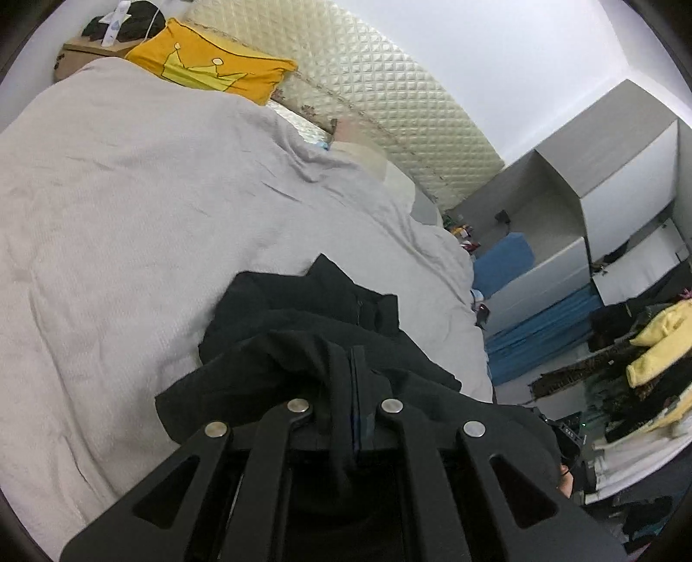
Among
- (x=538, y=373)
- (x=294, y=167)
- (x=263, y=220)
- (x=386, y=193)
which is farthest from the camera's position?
(x=538, y=373)

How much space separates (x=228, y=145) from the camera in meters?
0.484

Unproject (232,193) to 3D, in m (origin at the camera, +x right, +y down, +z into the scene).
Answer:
(-0.214, -0.180, 0.465)

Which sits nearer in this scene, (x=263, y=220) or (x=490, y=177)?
(x=263, y=220)

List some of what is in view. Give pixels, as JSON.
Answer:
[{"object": "black garment", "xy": [303, 329]}, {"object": "bed", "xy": [108, 216]}]

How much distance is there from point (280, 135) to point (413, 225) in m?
0.525

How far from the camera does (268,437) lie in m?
0.064

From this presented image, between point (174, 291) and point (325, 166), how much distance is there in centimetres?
54.4

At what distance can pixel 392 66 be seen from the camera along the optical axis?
2.653 feet

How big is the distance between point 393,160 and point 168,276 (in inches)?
45.05

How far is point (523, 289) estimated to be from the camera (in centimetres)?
141.5

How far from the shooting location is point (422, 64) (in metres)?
0.826

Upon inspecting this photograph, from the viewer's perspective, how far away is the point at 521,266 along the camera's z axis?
1.225 m

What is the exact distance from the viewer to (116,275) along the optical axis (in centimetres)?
26.2

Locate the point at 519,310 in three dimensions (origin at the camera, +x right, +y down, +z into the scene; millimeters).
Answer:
(1303, 177, 1646)

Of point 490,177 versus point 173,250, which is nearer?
point 173,250

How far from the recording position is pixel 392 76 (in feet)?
2.776

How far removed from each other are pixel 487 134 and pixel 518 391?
76.29 inches
